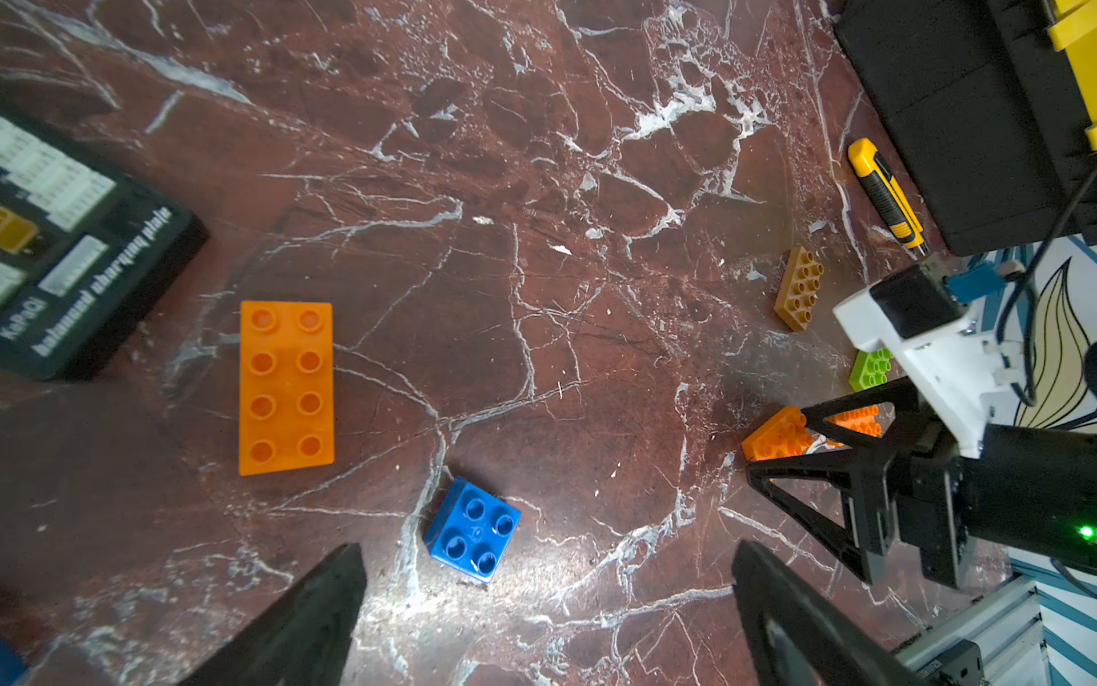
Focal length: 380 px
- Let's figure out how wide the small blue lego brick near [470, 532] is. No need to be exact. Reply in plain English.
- Looks like 0.03 m.
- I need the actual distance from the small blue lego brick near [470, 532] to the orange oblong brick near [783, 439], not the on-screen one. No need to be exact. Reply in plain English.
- The distance is about 0.24 m.
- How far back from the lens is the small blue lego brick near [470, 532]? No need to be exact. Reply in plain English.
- The small blue lego brick near [470, 532] sits about 0.17 m away.
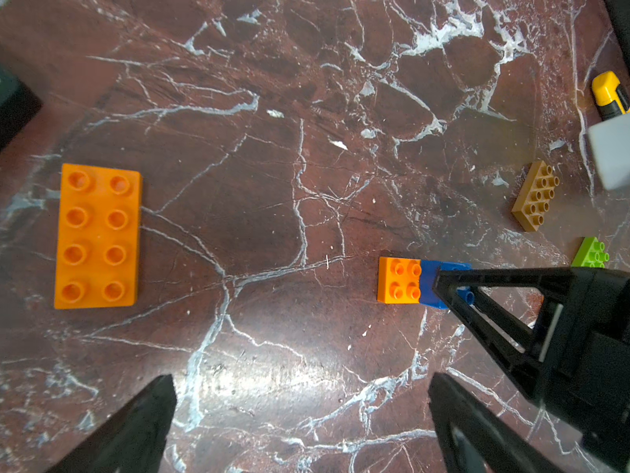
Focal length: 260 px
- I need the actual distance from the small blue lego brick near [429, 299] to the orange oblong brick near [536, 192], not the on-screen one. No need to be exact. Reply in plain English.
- The distance is about 0.17 m.
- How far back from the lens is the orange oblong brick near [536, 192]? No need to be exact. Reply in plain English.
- The orange oblong brick near [536, 192] sits about 0.26 m away.
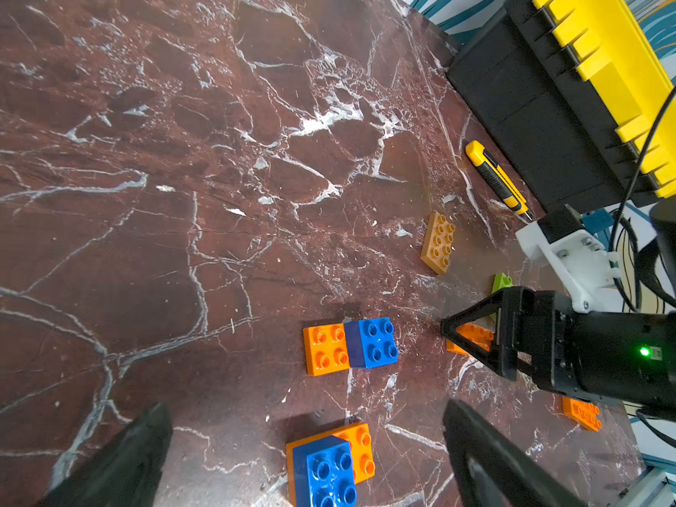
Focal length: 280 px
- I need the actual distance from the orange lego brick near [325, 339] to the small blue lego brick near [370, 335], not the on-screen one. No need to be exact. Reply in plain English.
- The distance is about 0.03 m.
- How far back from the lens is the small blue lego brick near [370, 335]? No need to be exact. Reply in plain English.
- The small blue lego brick near [370, 335] sits about 0.20 m away.
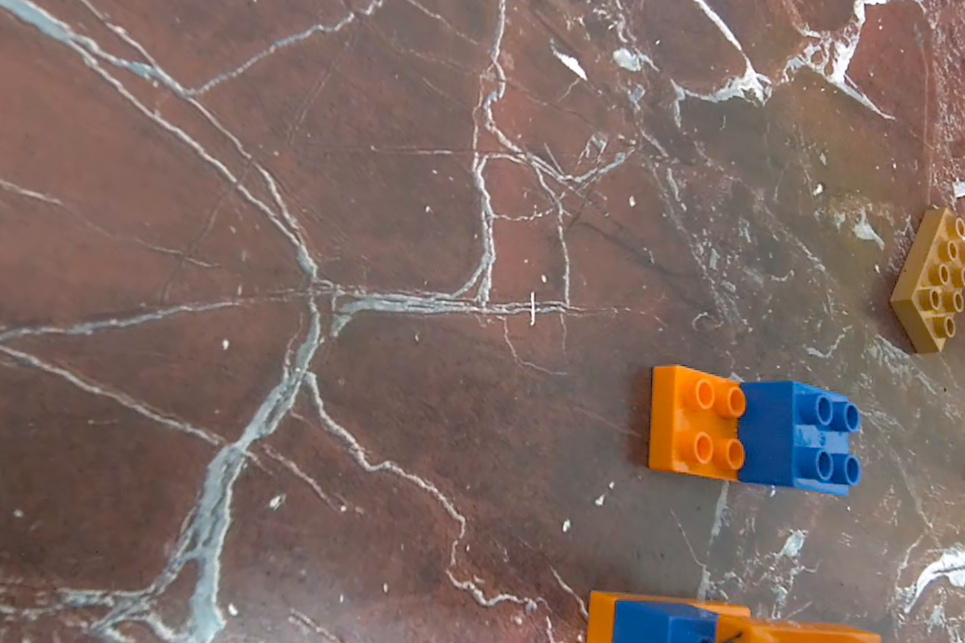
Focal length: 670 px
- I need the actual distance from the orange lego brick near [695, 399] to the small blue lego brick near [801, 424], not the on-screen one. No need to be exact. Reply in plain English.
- The distance is about 0.04 m.
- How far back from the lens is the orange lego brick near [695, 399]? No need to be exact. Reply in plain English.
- The orange lego brick near [695, 399] sits about 0.21 m away.
